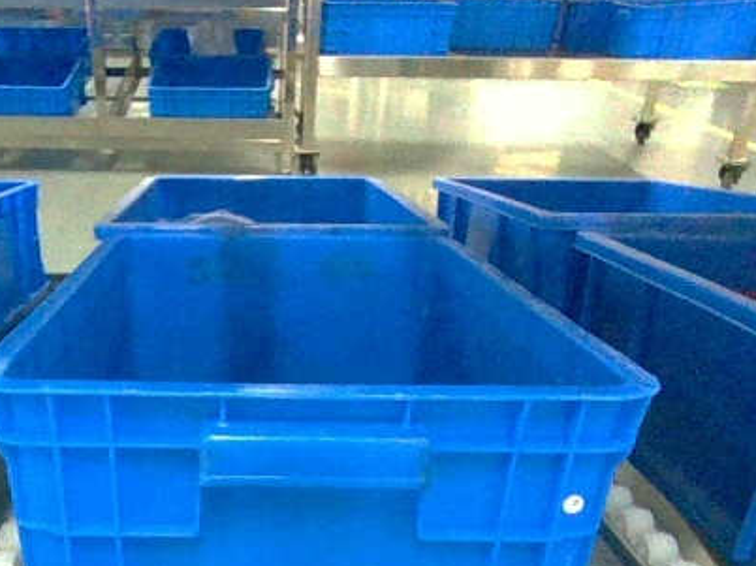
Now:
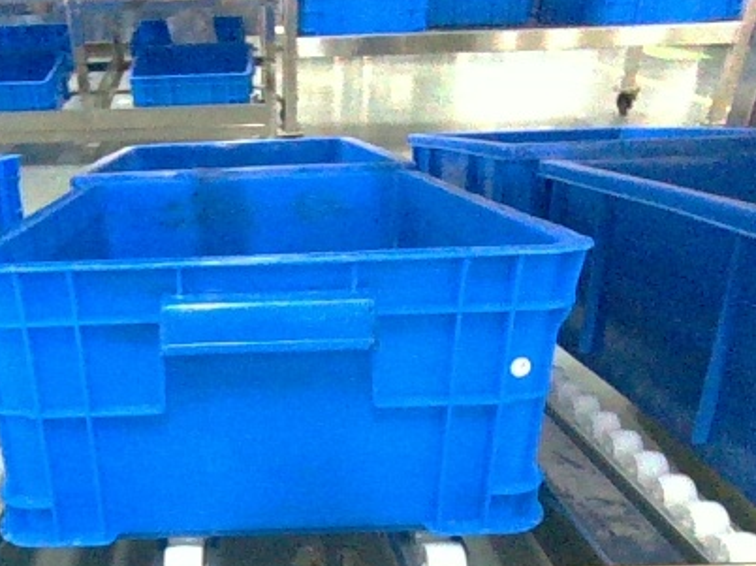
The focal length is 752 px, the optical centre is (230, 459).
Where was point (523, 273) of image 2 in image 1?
[585, 418]
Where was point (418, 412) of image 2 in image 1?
[463, 546]
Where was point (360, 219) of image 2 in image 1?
[389, 282]
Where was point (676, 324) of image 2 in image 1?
[719, 430]
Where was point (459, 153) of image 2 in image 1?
[490, 210]
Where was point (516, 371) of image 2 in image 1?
[568, 508]
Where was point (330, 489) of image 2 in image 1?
out of view
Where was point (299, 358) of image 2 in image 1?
[344, 489]
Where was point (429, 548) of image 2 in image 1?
out of view
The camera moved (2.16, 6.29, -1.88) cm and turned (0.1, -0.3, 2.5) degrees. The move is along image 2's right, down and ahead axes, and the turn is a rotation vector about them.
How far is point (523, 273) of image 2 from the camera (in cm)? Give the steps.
In image 1: (585, 418)
Lens distortion: small
Without the rotation = (585, 418) rotated by (-0.1, 0.3, -2.5) degrees = (588, 404)
Disparity in y = 404 − 273 = 131 px
Pixels from centre = 404 − 459 = -55 px
Depth = (focal length × move down − pixels from centre × move ahead) / disparity = (752 × 6.29 − (-55) × (-1.88)) / 131 = (4730.08 − 103.4) / 131 = 4626.68 / 131 = 35.3 cm
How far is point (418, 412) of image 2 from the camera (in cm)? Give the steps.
In image 1: (463, 546)
Lens distortion: small
Without the rotation = (463, 546) rotated by (-0.1, 0.3, -2.5) degrees = (471, 537)
Disparity in y = 537 − 412 = 125 px
Pixels from centre = 537 − 459 = 78 px
Depth = (focal length × move down − pixels from centre × move ahead) / disparity = (752 × 6.29 − 78 × (-1.88)) / 125 = (4730.08 − (-146.64)) / 125 = 4876.72 / 125 = 39.0 cm
